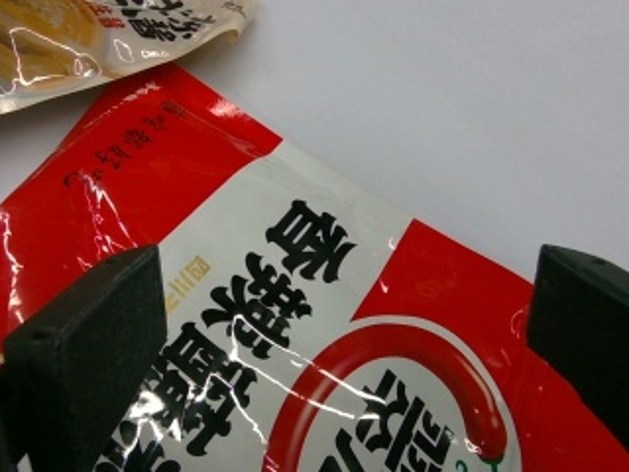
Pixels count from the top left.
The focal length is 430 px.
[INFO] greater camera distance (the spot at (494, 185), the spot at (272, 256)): spot at (494, 185)
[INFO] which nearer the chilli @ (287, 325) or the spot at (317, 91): chilli @ (287, 325)
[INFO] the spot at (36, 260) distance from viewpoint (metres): 0.106
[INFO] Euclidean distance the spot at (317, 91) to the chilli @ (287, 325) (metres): 0.110
